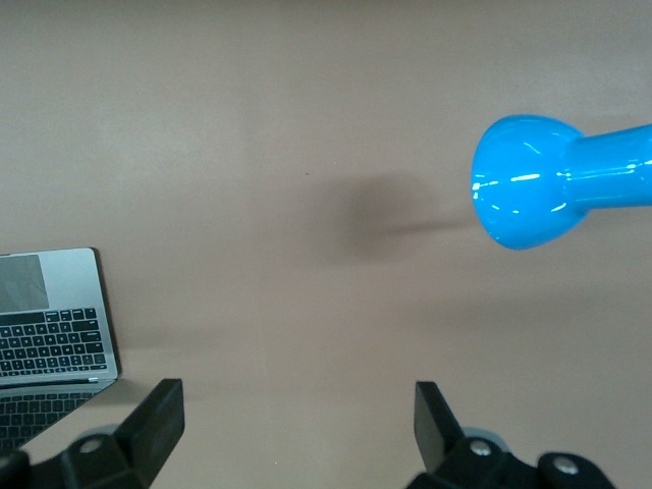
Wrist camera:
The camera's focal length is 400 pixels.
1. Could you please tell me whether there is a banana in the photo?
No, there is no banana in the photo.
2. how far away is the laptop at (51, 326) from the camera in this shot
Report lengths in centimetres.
60.0 cm
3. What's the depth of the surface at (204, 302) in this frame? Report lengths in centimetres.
59.6 cm
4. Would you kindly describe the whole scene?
The photo shows a plain beige surface with part of a silver laptop with black keys at the left edge. A shiny, bright blue object with a rounded end reaches in from the right. Two black gripper fingers are visible along the bottom.
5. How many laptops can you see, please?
There is one laptop in view.
